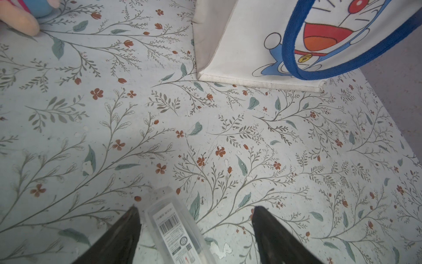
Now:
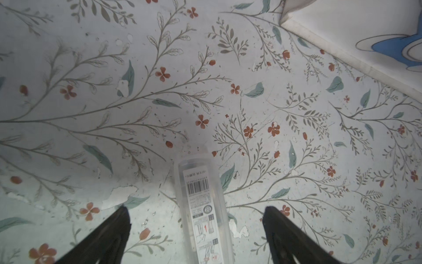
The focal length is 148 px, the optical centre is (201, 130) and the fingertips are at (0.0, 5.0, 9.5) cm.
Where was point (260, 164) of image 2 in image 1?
[219, 183]
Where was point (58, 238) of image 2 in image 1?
out of view
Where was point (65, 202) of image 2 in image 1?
out of view
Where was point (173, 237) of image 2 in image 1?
out of view
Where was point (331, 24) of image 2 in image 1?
[229, 69]
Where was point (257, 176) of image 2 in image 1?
[220, 194]
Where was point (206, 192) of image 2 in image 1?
[177, 226]
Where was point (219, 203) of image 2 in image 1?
[193, 231]
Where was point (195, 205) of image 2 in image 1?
[171, 242]
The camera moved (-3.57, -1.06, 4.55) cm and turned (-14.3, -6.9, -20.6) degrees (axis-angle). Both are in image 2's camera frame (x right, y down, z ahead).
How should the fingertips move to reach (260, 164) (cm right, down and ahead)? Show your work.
Same point in image 1: (219, 183)
Lens distortion: small
Without the rotation = (219, 183) rotated by (14.3, 6.9, 20.6) degrees = (223, 151)
Parallax in x = 223 - 260 = -37 px
Pixels from centre = 223 - 201 = 22 px
Depth = (focal length * move right - pixels from centre * move ahead) / parallax = (148 * (-3.57) - 22 * 4.55) / (-37) = (-528.36 - 100.1) / (-37) = -628.46 / (-37) = 17.0 cm
Right of the camera ≈ 6.9 cm
Down from the camera ≈ 3.7 cm
From the fingertips = (right, down, depth) - fingertips = (6.9, 3.7, 17.0) - (0.0, 5.0, 9.5) = (6.9, -1.3, 7.5) cm
Between the fingers? no
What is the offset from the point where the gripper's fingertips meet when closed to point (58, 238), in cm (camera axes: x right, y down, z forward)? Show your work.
Same point in image 1: out of view, so can't triangulate
Depth ≈ 12.9 cm
Right of the camera ≈ -12.4 cm
Down from the camera ≈ 8.9 cm
From the fingertips = (right, down, depth) - fingertips = (-12.4, 8.9, 12.9) - (0.0, 5.0, 9.5) = (-12.4, 3.9, 3.4) cm
Between the fingers? no
